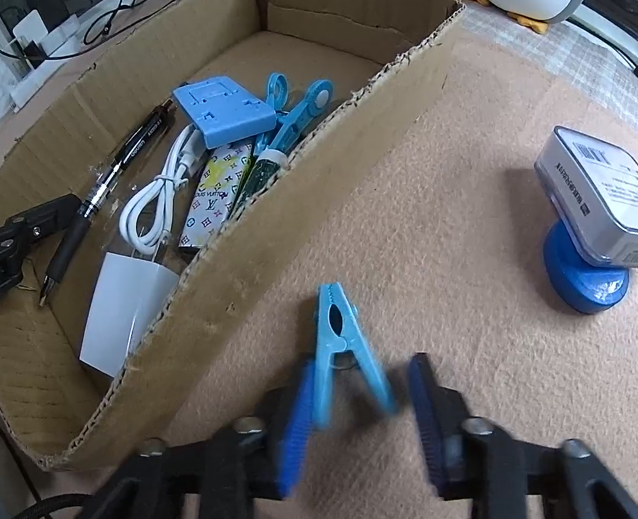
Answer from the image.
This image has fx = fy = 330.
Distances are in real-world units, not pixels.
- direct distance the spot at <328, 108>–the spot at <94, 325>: 15.1 centimetres
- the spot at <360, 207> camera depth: 14.9 centimetres
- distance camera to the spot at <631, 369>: 10.1 centimetres
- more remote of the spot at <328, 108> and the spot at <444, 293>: The spot at <328, 108>
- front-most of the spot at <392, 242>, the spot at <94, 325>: The spot at <94, 325>
